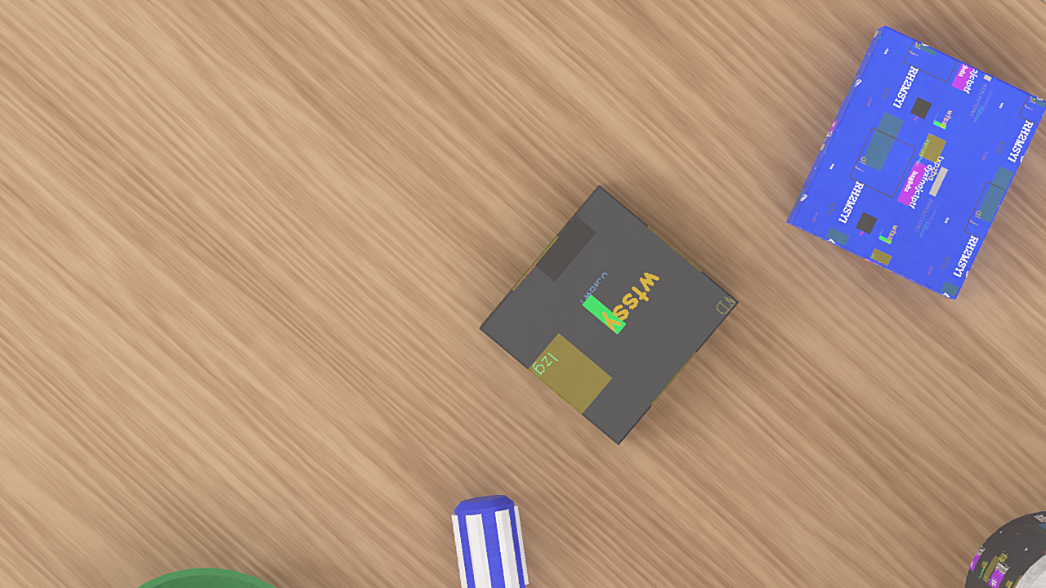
* **distance camera to the box near column 917, row 162 (feet):** 4.0
* **3D dist the spot at pixel column 543, row 318 to the box near column 917, row 162 (feet):** 0.6
* **the spot at pixel column 905, row 242 camera range (feet):** 4.0
* **distance camera to the spot at pixel column 28, row 100 (feet):** 4.1
* **measured depth of the spot at pixel column 880, row 445 (feet):** 4.1
* **the spot at pixel column 543, row 318 z-depth (feet):** 4.0
* **the spot at pixel column 610, row 294 depth (feet):** 4.0
